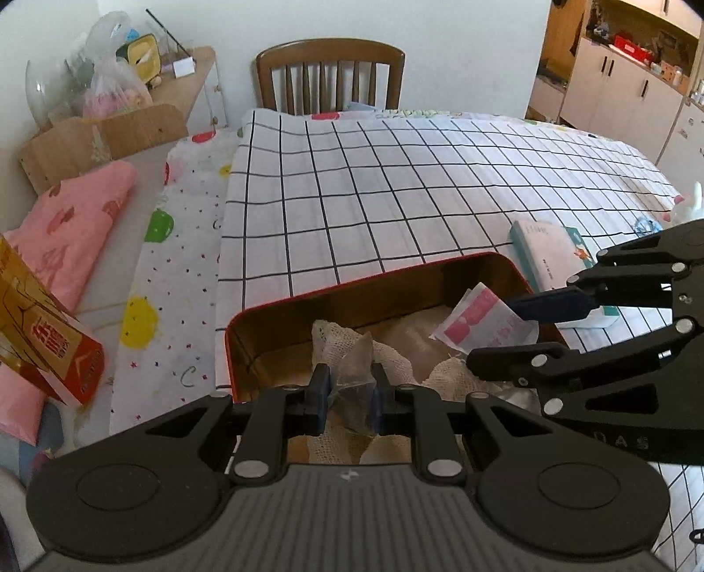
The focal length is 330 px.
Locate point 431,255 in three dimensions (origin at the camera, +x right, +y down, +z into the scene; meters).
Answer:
(0.073, -0.034, 0.283)

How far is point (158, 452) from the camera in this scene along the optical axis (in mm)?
57

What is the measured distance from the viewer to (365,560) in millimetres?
38

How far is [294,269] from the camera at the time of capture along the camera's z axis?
27.1 cm

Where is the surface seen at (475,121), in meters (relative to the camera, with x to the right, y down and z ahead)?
(0.209, -0.284, 0.461)

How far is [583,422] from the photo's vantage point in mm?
76

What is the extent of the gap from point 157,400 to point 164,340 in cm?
5.0

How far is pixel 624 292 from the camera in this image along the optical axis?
0.387 ft

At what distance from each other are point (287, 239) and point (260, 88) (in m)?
0.844

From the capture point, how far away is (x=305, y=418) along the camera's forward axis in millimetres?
99

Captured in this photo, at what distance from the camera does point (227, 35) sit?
726 mm

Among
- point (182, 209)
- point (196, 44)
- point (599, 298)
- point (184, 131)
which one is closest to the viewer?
point (599, 298)

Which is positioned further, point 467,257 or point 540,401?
point 467,257

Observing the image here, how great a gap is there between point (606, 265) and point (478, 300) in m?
0.079

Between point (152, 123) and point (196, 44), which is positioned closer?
point (152, 123)

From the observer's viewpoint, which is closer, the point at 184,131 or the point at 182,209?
the point at 182,209

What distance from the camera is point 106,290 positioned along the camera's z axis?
254mm

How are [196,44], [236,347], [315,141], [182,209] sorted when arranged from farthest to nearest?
[196,44] → [315,141] → [182,209] → [236,347]

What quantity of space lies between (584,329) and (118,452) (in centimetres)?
31.3

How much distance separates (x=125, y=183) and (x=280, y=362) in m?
0.313

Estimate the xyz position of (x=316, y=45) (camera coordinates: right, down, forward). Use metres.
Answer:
(-0.097, -0.735, 0.767)

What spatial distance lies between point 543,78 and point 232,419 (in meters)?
3.215

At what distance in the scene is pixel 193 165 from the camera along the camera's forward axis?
361mm
